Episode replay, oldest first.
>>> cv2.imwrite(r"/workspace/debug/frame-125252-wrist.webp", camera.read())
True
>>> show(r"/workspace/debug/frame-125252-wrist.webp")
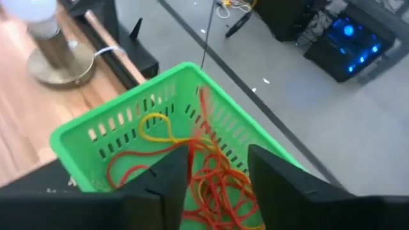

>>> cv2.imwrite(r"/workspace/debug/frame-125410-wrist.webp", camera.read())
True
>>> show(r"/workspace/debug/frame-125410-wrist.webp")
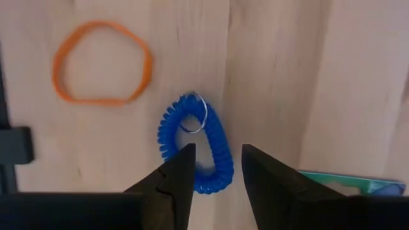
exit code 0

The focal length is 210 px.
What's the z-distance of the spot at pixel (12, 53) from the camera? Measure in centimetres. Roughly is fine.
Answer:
14 centimeters.
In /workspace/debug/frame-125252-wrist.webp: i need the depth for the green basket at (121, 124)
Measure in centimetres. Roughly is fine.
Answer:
15 centimeters.
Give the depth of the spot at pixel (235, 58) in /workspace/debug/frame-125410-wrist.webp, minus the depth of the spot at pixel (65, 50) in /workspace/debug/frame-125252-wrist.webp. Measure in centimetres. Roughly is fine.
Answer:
-20 centimeters.
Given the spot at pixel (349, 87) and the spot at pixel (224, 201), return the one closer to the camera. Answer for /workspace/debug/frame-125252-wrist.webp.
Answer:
The spot at pixel (224, 201).
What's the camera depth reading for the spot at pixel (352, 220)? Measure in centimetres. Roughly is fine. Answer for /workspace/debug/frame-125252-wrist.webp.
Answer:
4 centimeters.
